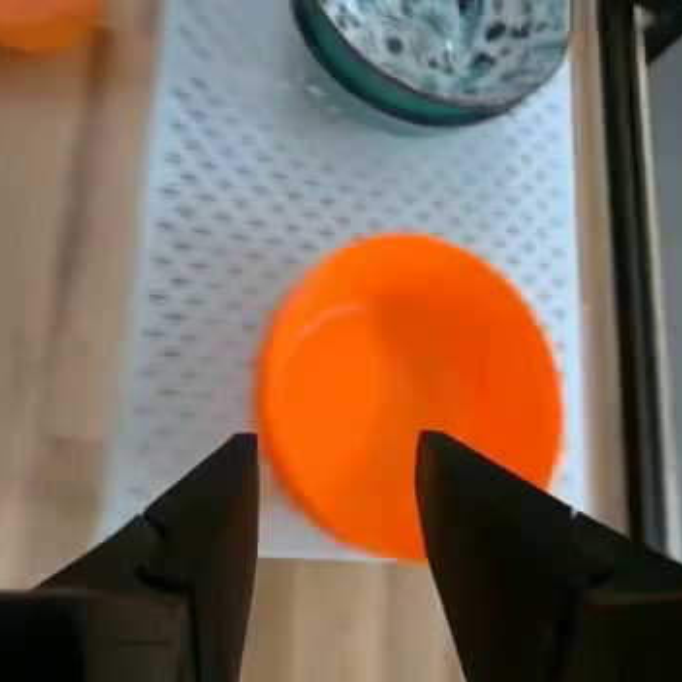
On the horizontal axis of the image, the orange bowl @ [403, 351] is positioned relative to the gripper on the right.
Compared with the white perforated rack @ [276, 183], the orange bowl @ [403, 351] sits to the right in the photo.
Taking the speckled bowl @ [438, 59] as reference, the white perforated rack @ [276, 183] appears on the left side in the photo.
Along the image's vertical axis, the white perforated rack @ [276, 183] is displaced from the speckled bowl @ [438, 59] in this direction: down.
